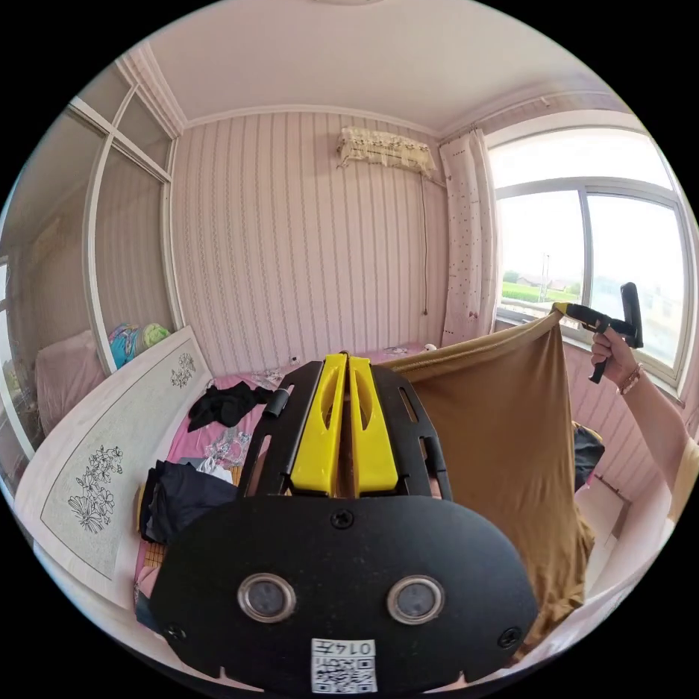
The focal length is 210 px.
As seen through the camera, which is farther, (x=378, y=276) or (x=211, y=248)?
(x=378, y=276)

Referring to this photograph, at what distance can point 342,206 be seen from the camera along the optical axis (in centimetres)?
178.5

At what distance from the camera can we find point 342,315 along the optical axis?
216.8 centimetres

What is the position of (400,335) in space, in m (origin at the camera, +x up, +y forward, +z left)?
(0.173, 2.484, -0.612)

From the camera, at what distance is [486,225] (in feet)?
5.592

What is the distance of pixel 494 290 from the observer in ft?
6.421

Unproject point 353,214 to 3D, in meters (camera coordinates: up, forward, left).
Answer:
(1.342, 1.843, -0.042)

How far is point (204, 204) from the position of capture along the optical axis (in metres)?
1.384

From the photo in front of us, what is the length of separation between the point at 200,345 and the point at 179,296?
0.523m

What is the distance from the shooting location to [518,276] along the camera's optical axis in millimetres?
1814

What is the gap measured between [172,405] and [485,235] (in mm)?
3206

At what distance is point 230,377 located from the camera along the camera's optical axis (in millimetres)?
1875

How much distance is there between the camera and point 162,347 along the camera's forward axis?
47.44 inches

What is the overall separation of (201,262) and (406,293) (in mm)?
2178

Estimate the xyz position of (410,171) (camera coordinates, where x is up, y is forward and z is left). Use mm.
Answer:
(2019, 1811, -685)

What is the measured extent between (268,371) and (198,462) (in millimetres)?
1302

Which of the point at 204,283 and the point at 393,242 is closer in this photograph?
the point at 204,283

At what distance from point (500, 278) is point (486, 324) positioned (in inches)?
23.05

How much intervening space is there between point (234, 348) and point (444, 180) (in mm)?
3079

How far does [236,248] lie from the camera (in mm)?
1635

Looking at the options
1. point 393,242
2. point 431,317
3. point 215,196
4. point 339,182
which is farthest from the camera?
point 431,317

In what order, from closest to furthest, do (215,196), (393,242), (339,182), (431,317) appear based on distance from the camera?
1. (215,196)
2. (339,182)
3. (393,242)
4. (431,317)
